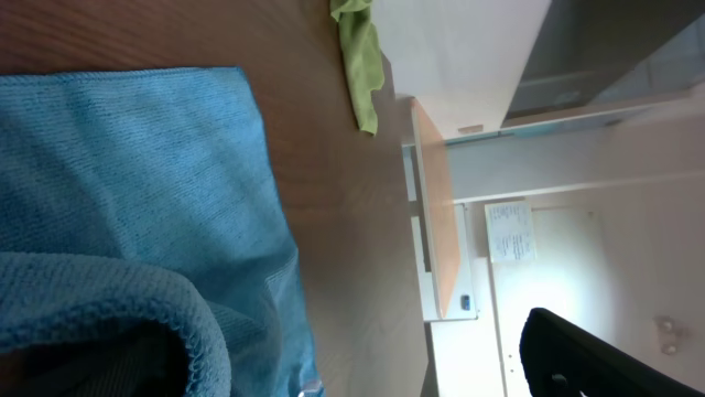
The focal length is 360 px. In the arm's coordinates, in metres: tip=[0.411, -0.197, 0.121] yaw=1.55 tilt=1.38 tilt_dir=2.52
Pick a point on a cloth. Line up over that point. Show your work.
Cloth: at (145, 236)
Spot straight below the gripper: (23, 339)
Error right in the picture ≈ 0.033 m
Error up in the picture ≈ 0.054 m
Picture right, in the arm's axes = (cos(yaw), sin(yaw)) = (cos(1.55), sin(1.55)) = (0.021, 1.000)
Picture up, in the arm's axes = (-sin(yaw), cos(yaw)) = (-1.000, 0.021)
Move = error right · picture right + error up · picture up = 0.033 · (0.021, 1.000) + 0.054 · (-1.000, 0.021) = (-0.053, 0.034) m
Goal = tip + move = (0.411, -0.197) + (-0.053, 0.034) = (0.358, -0.163) m
Length of the move = √((-0.053)² + 0.034²) = 0.063 m
Lined up before the move (within 0.02 m)? 0.063 ≥ 0.02, so no
